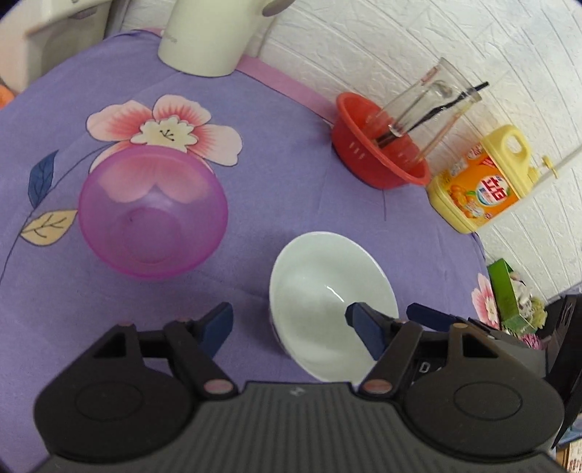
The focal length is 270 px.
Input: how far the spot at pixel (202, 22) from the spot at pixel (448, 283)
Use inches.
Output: That's roughly 20.0 inches.
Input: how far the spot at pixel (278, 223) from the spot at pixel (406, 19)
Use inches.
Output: That's roughly 15.3 inches.
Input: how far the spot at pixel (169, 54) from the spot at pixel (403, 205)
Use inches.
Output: That's roughly 16.4 inches.
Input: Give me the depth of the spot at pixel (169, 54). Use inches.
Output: 10.7 inches from the camera.
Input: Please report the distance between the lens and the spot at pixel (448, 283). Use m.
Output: The camera is 0.376 meters from the spot at pixel (448, 283).
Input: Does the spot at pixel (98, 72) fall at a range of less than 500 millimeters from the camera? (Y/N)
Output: Y
